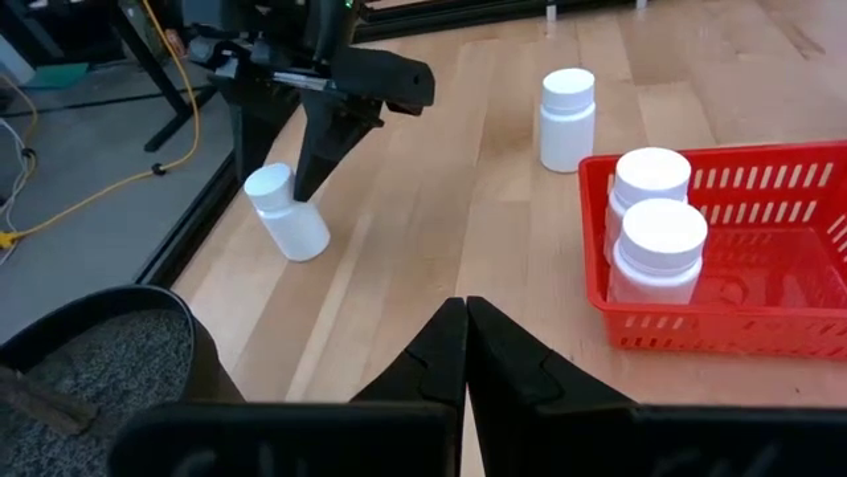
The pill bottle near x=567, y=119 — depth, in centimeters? About 30.3 centimeters
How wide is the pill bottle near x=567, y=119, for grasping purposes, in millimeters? About 39 millimeters
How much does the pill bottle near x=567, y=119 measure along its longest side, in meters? About 0.075 meters
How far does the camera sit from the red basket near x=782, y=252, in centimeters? About 24.6 centimeters
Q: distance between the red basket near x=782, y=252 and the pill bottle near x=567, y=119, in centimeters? About 15.3 centimeters
